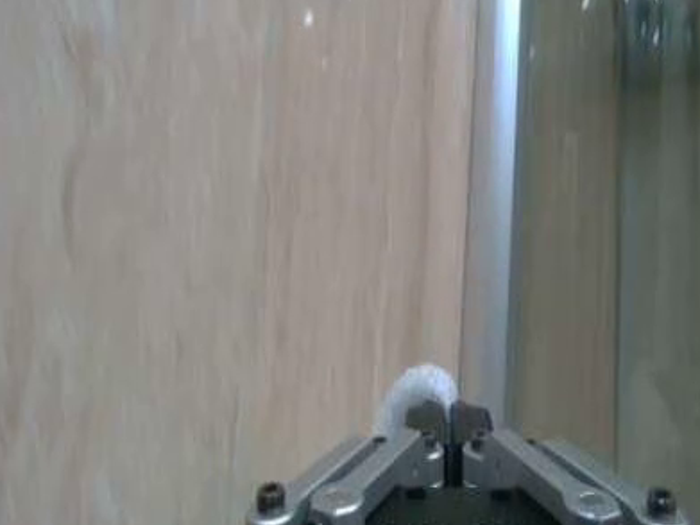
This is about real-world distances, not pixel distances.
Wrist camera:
Distance of pixel (x=208, y=427) relative to pixel (x=375, y=137)? Reply in plain English.

About 15.5 centimetres, straight-line.

closest to cam between pixel (x=412, y=221) and pixel (x=208, y=427)? Reply in plain English.

Pixel (x=208, y=427) is nearer the lens.

Which lies at a shorter distance from the camera: pixel (x=17, y=258) or pixel (x=571, y=88)? Reply in plain English.

Pixel (x=17, y=258) is in front.

Tell me the distance between the camera and pixel (x=375, y=137). Reply in plain English.

33.4 centimetres from the camera.

Of pixel (x=101, y=24) and pixel (x=222, y=258), which has the smaller depth? Reply in plain English.

It's pixel (x=101, y=24).

